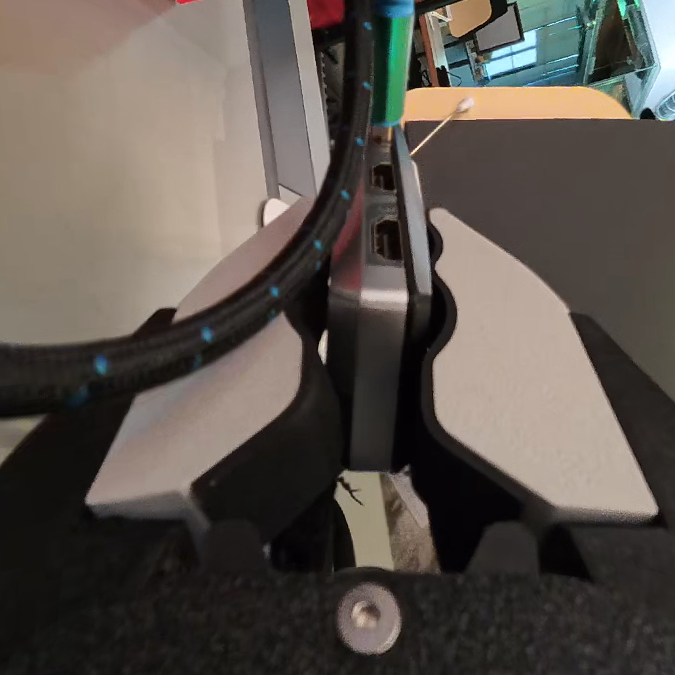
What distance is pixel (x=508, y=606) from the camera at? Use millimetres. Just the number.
54
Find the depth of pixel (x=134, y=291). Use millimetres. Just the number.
292
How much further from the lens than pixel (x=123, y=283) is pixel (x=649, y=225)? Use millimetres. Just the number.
129
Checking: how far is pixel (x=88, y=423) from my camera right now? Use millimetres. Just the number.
77
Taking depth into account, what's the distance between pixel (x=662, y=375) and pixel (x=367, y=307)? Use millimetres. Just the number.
403
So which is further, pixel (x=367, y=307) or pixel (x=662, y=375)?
pixel (x=662, y=375)
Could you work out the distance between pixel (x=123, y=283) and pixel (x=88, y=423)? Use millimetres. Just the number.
226
